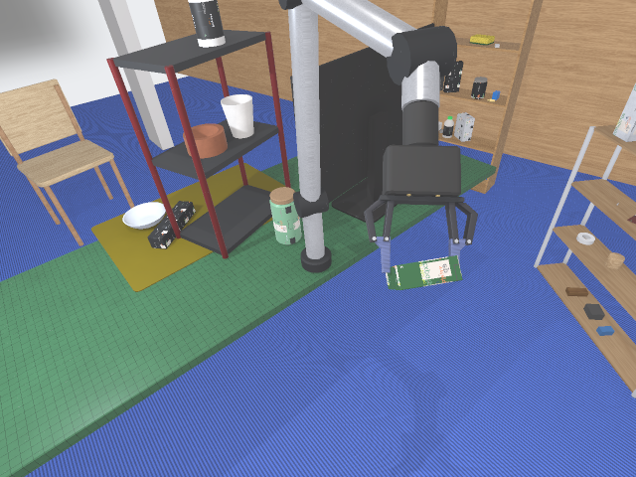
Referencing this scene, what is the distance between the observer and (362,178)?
1112mm

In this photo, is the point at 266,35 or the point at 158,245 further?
the point at 158,245

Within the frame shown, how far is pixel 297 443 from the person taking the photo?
136.5 cm

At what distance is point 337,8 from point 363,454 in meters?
1.35

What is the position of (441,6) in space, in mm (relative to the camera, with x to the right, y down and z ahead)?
(717, -1345, 2179)

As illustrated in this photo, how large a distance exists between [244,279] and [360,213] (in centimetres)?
40.3

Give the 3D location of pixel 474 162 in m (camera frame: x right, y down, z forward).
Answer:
(0.560, -0.272, 1.346)

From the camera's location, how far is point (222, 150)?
3.132ft

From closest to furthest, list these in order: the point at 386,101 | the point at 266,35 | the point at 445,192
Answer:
the point at 445,192
the point at 266,35
the point at 386,101

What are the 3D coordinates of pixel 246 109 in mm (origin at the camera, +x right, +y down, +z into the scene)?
(-184, -333, 972)

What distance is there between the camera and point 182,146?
100.4 cm

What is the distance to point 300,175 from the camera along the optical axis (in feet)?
2.61

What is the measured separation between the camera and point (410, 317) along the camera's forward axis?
5.804ft

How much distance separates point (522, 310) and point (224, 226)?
1439mm

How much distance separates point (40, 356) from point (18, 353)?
0.186 feet

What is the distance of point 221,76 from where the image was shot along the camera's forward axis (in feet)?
3.50

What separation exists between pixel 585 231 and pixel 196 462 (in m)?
1.94

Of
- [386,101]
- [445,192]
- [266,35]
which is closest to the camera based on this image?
[445,192]

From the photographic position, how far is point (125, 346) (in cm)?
82.5

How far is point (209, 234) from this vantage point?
109.2 cm

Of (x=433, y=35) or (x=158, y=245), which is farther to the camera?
(x=158, y=245)

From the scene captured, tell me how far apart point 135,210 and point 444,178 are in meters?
1.05
